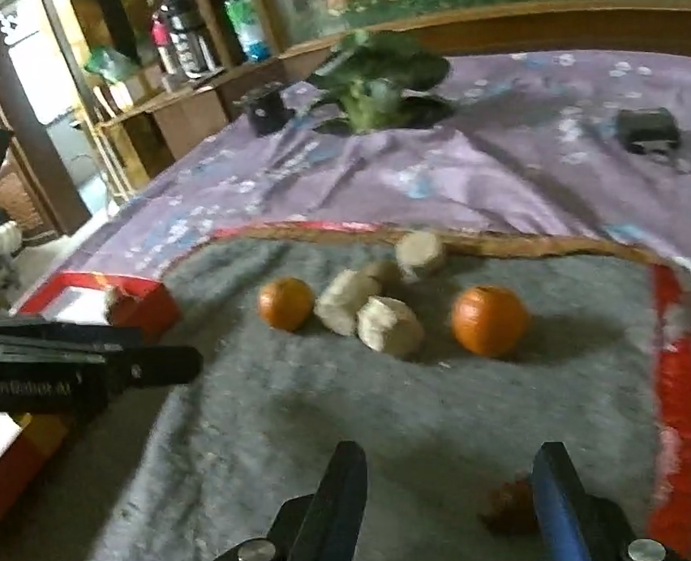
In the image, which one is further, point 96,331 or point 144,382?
point 96,331

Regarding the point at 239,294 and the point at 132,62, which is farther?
the point at 132,62

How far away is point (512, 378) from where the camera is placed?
21.4 centimetres

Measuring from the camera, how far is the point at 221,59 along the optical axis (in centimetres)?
171.9

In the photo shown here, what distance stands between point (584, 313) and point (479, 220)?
0.115 meters

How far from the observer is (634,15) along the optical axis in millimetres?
967

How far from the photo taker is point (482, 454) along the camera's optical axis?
0.624 ft

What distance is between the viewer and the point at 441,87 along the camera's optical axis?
60.7 centimetres

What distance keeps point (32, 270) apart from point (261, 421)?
3.936m

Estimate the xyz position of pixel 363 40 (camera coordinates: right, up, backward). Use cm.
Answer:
(0.9, 25.4, -48.7)

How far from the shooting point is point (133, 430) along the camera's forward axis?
0.909 ft

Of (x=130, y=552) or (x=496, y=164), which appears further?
(x=496, y=164)

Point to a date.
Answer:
(507,509)

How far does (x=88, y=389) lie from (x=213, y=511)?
0.315ft

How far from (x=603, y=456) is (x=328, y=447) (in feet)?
0.400

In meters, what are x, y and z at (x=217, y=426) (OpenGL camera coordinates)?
(-0.071, -0.077, -0.258)

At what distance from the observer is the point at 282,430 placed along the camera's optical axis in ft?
0.788

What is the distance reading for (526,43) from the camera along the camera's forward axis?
46.15 inches
